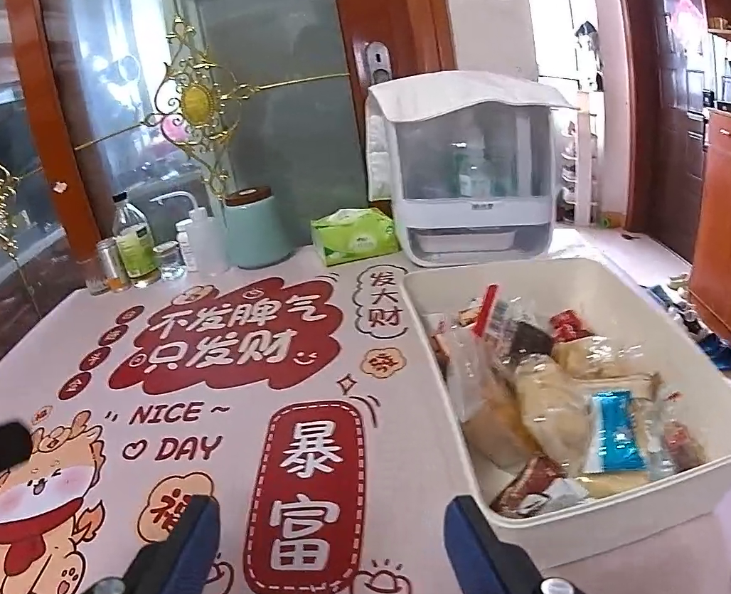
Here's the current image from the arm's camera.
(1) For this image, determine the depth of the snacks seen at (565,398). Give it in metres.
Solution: 0.286 meters
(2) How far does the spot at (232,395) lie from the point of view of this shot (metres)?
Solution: 0.454 meters
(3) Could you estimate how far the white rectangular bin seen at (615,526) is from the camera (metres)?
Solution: 0.213 meters
